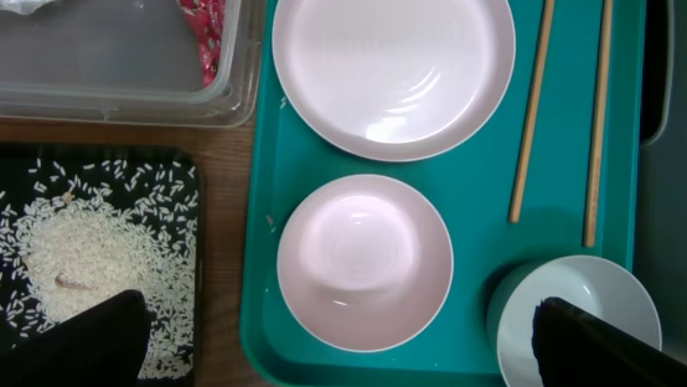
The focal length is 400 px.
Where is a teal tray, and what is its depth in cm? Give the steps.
Location: (445, 362)
Edge pixels: (255, 156), (635, 175)
Size in the image = sqrt((635 - 255)^2 + (175 - 156)^2) = 380 px
Real size: about 30.3 cm
Distance = focal length * real size / size in the image = 400 * 30.3 / 380 = 31.9 cm
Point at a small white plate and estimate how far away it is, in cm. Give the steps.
Location: (396, 34)
Edge pixels: (273, 53), (514, 53)
Size in the image = 514 - 273 = 241 px
Real size: about 18.5 cm
Distance = focal length * real size / size in the image = 400 * 18.5 / 241 = 30.7 cm
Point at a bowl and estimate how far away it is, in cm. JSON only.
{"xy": [583, 279], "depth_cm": 31.5}
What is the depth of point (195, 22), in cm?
28.9
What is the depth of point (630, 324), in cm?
29.9
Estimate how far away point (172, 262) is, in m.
0.309
